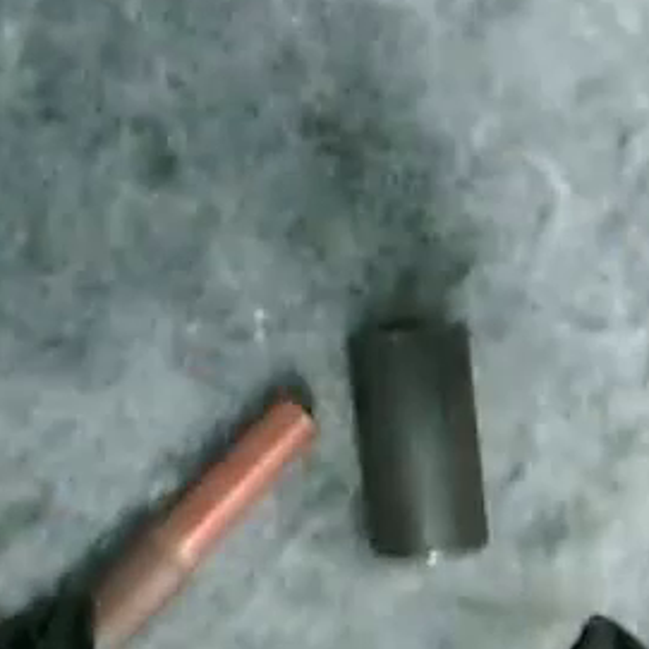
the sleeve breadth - 18 millimetres
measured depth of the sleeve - 158 millimetres
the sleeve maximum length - 36 millimetres
